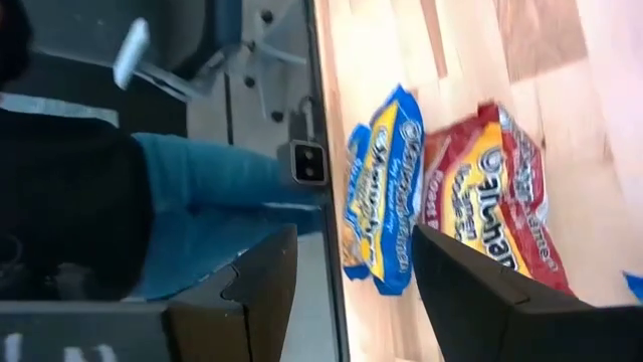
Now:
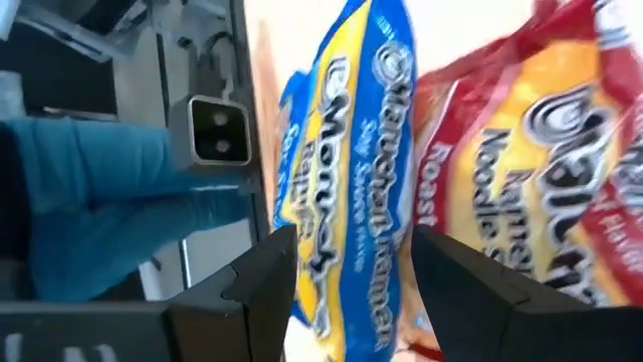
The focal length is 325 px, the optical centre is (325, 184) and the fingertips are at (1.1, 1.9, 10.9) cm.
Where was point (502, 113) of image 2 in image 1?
[470, 155]
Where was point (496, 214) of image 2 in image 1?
[462, 206]
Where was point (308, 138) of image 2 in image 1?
[366, 167]
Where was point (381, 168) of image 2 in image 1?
[402, 183]
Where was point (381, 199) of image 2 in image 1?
[401, 198]
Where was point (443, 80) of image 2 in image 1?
[442, 137]
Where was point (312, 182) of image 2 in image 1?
[368, 190]
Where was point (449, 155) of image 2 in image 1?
[442, 177]
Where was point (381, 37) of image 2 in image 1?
[404, 118]
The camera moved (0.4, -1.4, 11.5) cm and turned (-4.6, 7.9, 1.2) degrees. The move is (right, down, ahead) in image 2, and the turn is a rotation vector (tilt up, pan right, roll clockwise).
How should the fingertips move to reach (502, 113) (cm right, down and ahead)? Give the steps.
Same point in image 1: (470, 155)
Lens distortion: small
Corrected for the turn = (470, 155) rotated by (4.6, -7.9, -1.2) degrees = (419, 128)
Shift in x = 419 − 502 = -83 px
Pixels from centre = 419 − 325 = 94 px
Depth = (focal length × move right − pixels from centre × move ahead) ÷ shift = (325 × 0.4 − 94 × 11.5) ÷ (-83) = (130 − 1081) ÷ (-83) = -951 ÷ (-83) = 11.5 cm
Right of the camera = (x − centre x) × depth ÷ focal length = (502 − 325) × 11.5 ÷ 325 = 6.3 cm
Down from the camera = (y − centre y) × depth ÷ focal length = (113 − 184) × 11.5 ÷ 325 = -2.5 cm
From the fingertips = (right, down, depth) − fingertips = (6.3, -2.5, 11.5) − (1.1, 1.9, 10.9) = (5.2, -4.4, 0.6) cm
Would closing now pinch that exact spot? no
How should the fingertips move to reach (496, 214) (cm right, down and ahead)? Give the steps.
Same point in image 1: (462, 206)
Lens distortion: small
Corrected for the turn = (462, 206) rotated by (4.6, -7.9, -1.2) degrees = (412, 177)
Shift in x = 412 − 496 = -84 px
Pixels from centre = 412 − 325 = 87 px
Depth = (focal length × move right − pixels from centre × move ahead) ÷ shift = (325 × 0.4 − 87 × 11.5) ÷ (-84) = (130 − 1000.5) ÷ (-84) = -870.5 ÷ (-84) = 10.4 cm
Right of the camera = (x − centre x) × depth ÷ focal length = (496 − 325) × 10.4 ÷ 325 = 5.5 cm
Down from the camera = (y − centre y) × depth ÷ focal length = (214 − 184) × 10.4 ÷ 325 = 1.0 cm
From the fingertips = (right, down, depth) − fingertips = (5.5, 1.0, 10.4) − (1.1, 1.9, 10.9) = (4.4, -0.9, -0.5) cm
Would closing now pinch that exact spot? maybe
